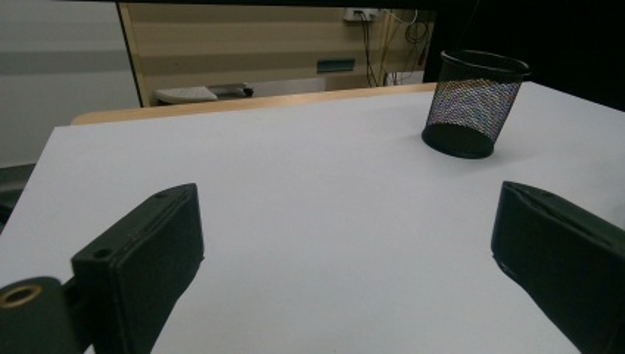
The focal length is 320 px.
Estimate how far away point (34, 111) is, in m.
1.139
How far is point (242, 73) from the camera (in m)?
1.436
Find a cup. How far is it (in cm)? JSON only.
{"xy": [481, 78], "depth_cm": 31.0}
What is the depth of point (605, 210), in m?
0.286
